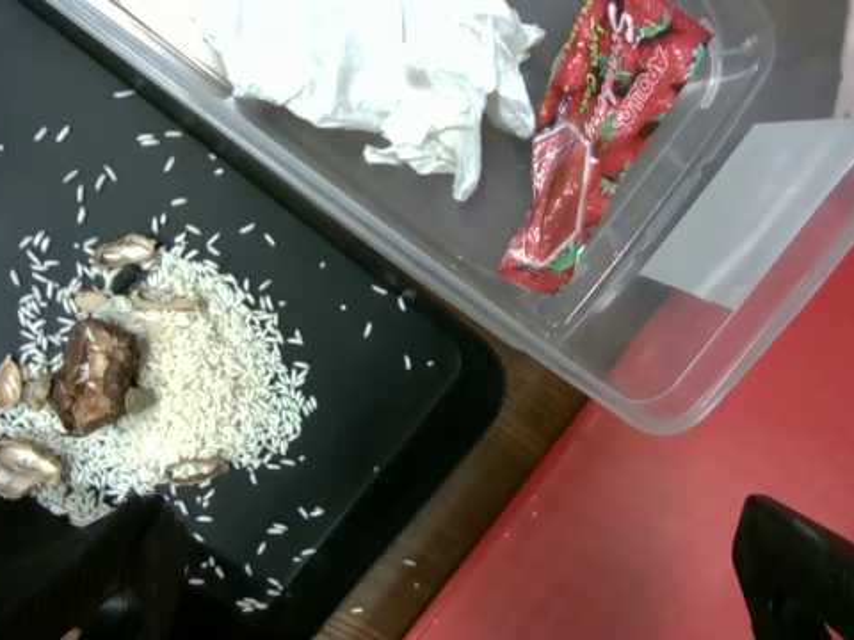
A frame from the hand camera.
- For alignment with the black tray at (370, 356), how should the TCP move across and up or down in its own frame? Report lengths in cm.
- 4 centimeters to the left and 6 centimeters down.
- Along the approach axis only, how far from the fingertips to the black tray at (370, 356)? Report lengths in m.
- Roughly 0.16 meters.
